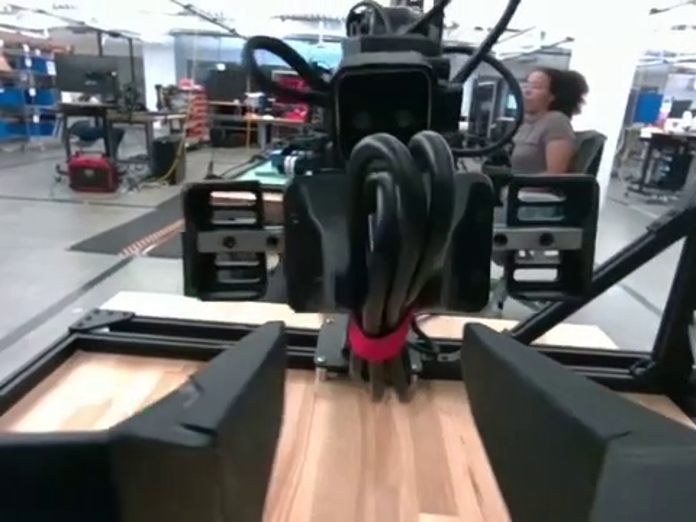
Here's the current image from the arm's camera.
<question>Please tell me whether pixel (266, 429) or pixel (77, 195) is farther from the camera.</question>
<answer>pixel (77, 195)</answer>
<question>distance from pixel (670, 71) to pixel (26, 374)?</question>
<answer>600 centimetres</answer>
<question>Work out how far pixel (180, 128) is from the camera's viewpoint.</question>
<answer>523 centimetres</answer>
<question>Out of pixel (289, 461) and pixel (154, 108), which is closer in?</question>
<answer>pixel (289, 461)</answer>
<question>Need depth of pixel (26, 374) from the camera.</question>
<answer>50 centimetres</answer>
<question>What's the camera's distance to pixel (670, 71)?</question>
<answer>479 centimetres</answer>
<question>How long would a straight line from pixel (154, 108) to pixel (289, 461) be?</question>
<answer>549 centimetres</answer>
